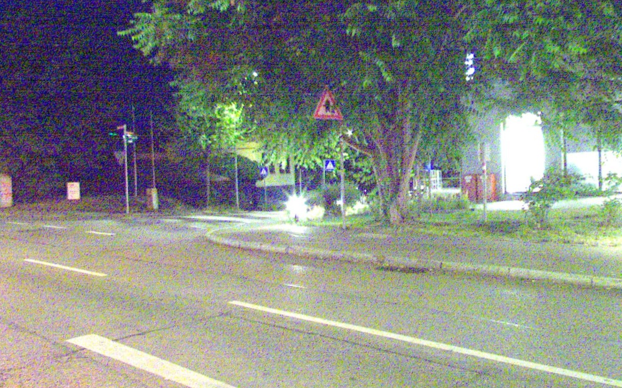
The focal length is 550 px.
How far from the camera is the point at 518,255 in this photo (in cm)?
843

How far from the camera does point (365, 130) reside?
45.1 feet

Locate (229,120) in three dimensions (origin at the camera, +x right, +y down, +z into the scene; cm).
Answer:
(-481, -425, 3316)

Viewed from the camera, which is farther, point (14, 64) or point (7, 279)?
point (14, 64)

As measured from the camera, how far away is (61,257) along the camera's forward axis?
430 inches

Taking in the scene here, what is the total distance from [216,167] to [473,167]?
1573 centimetres

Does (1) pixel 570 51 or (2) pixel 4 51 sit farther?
(2) pixel 4 51

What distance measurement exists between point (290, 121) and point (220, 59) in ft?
7.02

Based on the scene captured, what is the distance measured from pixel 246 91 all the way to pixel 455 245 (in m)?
5.82

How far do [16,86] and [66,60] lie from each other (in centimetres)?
372

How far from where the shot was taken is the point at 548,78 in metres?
11.9

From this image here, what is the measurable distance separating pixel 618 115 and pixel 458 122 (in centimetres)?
303

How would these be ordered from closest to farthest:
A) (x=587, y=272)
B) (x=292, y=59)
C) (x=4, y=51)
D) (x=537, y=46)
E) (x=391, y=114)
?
(x=587, y=272)
(x=537, y=46)
(x=292, y=59)
(x=391, y=114)
(x=4, y=51)

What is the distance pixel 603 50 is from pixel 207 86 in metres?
8.69

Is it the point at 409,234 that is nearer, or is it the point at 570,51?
the point at 570,51

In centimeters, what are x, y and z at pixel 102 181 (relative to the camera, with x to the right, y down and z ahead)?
(-1670, -96, 4587)

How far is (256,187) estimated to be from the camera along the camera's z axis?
4326cm

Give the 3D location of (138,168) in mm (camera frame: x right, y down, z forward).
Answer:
(-13401, -1933, 44088)

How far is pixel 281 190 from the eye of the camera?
4747cm

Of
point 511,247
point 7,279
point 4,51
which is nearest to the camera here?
point 7,279

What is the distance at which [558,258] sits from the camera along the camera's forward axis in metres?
7.99

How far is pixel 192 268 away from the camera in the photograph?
9.14 metres

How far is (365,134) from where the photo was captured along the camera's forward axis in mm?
13739
